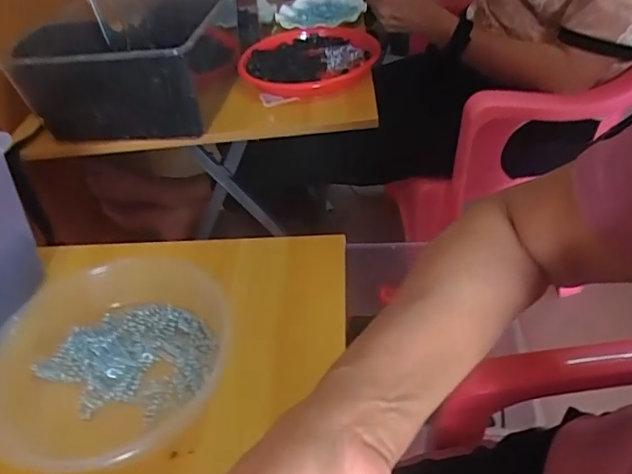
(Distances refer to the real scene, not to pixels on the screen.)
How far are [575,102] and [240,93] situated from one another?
0.51 m

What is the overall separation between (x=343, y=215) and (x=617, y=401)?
0.97 m

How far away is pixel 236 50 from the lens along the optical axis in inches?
39.53

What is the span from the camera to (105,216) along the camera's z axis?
1.15 m

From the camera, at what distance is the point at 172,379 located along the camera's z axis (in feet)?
1.34

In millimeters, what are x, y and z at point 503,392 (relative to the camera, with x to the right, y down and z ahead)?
(157, 130, 436)

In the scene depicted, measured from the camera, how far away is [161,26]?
1.06 meters

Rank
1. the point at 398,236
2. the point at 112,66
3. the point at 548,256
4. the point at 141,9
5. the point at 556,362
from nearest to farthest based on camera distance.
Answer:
1. the point at 548,256
2. the point at 556,362
3. the point at 112,66
4. the point at 141,9
5. the point at 398,236

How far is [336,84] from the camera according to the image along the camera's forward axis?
32.16 inches

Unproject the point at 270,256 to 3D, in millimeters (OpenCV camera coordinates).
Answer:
(-46, 20, 534)

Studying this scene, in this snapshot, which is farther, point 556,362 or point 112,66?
point 112,66

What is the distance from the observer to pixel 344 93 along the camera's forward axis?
807mm

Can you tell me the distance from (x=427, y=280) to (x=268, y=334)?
0.794 ft

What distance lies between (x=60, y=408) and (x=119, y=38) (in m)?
0.85

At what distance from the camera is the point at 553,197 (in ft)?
1.12

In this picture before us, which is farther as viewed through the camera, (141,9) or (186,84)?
(141,9)

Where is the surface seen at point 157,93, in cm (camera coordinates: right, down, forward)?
(-22.5, -20.4, 73.9)

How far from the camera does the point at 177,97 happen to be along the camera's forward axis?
744 millimetres

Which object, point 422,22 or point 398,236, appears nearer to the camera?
point 422,22

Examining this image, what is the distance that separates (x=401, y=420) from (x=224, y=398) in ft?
0.93

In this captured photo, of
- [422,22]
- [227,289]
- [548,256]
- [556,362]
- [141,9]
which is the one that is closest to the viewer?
[548,256]

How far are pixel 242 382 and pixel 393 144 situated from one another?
18.61 inches

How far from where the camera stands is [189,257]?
0.53m
